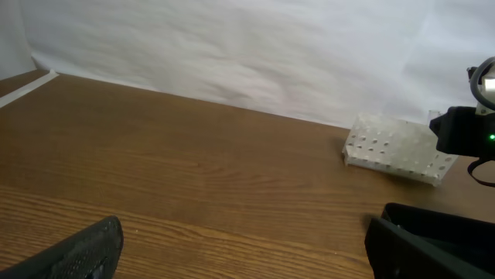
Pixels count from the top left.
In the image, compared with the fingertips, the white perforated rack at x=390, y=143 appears higher.
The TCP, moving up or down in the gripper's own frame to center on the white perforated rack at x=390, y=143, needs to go 13.4 centimeters down.
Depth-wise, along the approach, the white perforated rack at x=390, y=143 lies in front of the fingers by 34.7 centimeters.
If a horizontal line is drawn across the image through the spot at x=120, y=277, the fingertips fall above it.
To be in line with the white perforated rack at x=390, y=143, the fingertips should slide 24.8 centimeters right.
